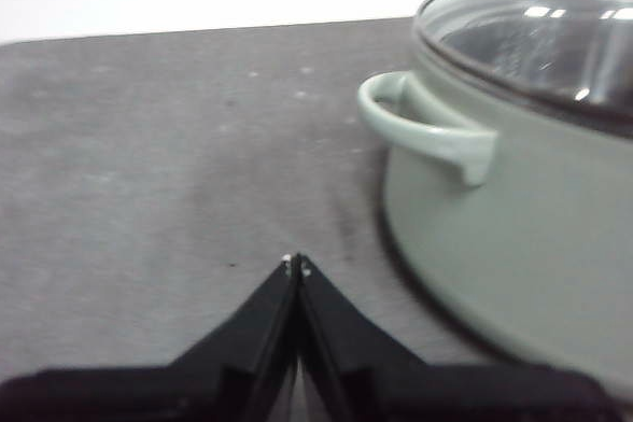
Q: Relative move from jaws to the pot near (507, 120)? Use metres.
A: right 0.082 m, then up 0.025 m, then forward 0.070 m
